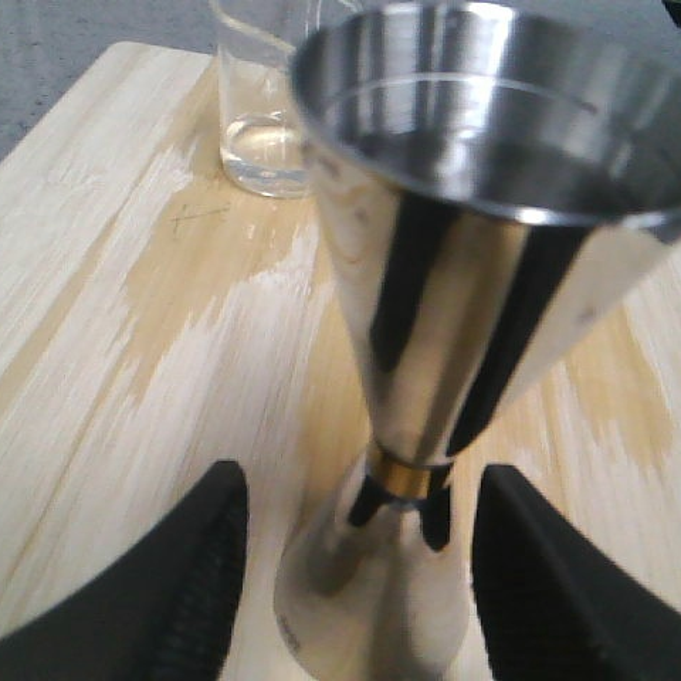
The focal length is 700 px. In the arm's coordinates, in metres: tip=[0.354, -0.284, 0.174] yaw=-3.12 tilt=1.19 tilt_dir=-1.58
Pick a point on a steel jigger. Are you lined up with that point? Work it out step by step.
Steel jigger: pixel (505, 166)
Going straight down, the gripper lands at: (364, 510)
Error right in the picture: about 0.014 m
Error up in the picture: about 0.022 m
Picture right, in the arm's axes = (cos(yaw), sin(yaw)) = (cos(-3.12), sin(-3.12)) = (-1.000, -0.022)
Picture up, in the arm's axes = (-sin(yaw), cos(yaw)) = (0.022, -1.000)
Move = error right * picture right + error up * picture up = 0.014 * (-1.000, -0.022) + 0.022 * (0.022, -1.000) = (-0.014, -0.022) m
New position = tip + move = (0.354, -0.284) + (-0.014, -0.022) = (0.340, -0.306) m
Length of the move = sqrt((-0.014)^2 + (-0.022)^2) = 0.026 m
Lined up (within 0.02 m)? 0.026 >= 0.02, so no
